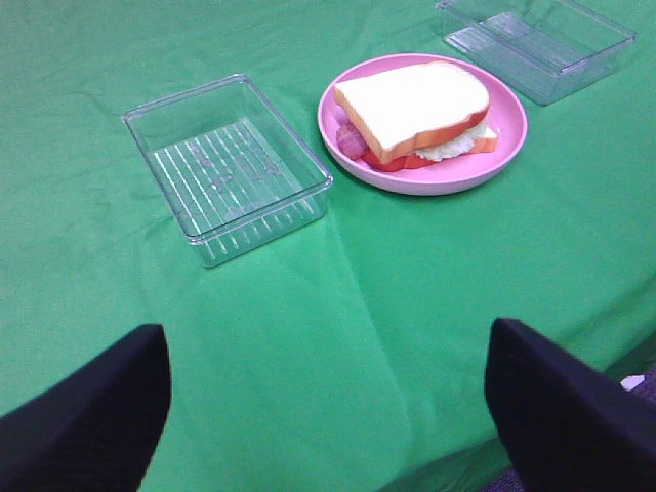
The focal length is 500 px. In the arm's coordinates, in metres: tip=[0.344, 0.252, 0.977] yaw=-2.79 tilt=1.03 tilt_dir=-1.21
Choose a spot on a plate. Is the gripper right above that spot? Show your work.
Plate: pixel (503, 152)
Where the gripper would land: below the image
Offset right in the image ≈ 0.180 m
Offset up in the image ≈ 0.319 m
Image right, in the arm's axes = (cos(yaw), sin(yaw)) = (cos(-2.79), sin(-2.79)) = (-0.939, -0.344)
Image up, in the arm's axes = (-sin(yaw), cos(yaw)) = (0.344, -0.939)
Move = offset right × image right + offset up × image up = 0.180 × (-0.939, -0.344) + 0.319 × (0.344, -0.939) = (-0.059, -0.361) m
New position = tip + move = (0.344, 0.252) + (-0.059, -0.361) = (0.285, -0.109) m
Distance to move = √((-0.059)² + (-0.361)²) = 0.366 m
Lined up (within 0.02 m)? 0.366 ≥ 0.02, so no
